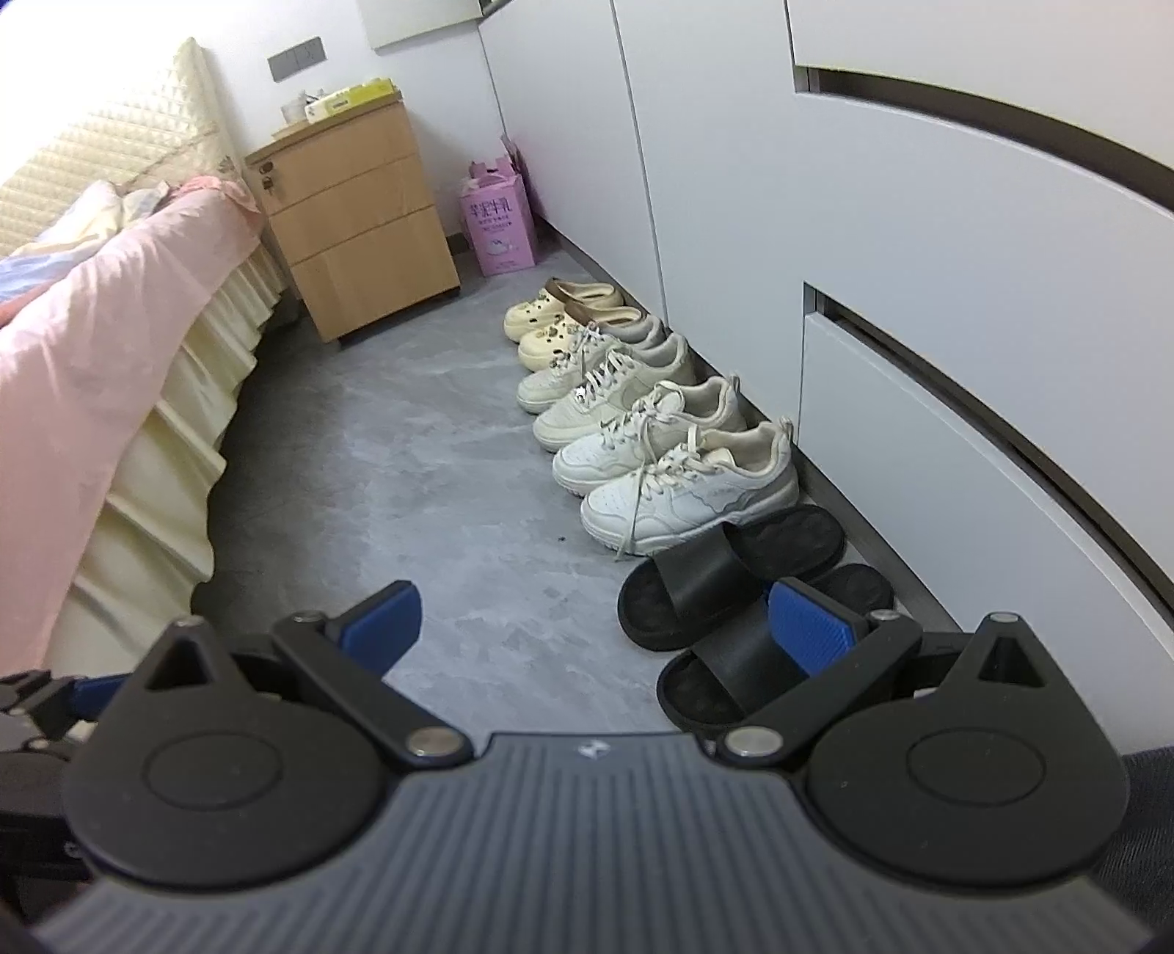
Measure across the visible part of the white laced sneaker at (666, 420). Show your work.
True span ≈ 26.9 cm
Edge pixels: (553, 467), (737, 391)
Span in the image = sqrt((737 - 553)^2 + (467 - 391)^2) = 199 px
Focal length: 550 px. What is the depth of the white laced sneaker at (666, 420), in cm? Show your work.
Distance = focal length * true span / span in the image = 550 * 26.9 / 199 = 74.3 cm
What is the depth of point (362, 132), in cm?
101.6
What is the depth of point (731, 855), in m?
0.040
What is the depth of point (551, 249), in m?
1.476
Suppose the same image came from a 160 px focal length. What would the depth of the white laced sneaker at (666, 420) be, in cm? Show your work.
Distance = focal length * true span / span in the image = 160 * 26.9 / 199 = 21.6 cm
